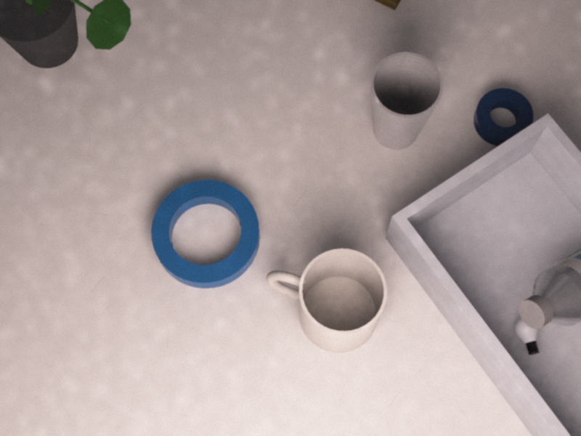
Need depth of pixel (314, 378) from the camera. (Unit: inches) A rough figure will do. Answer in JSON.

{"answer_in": 38}

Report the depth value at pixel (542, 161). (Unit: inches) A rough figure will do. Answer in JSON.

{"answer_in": 40}

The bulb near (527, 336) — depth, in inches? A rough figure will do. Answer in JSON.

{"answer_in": 37}

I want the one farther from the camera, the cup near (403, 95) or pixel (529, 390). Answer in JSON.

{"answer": "cup near (403, 95)"}

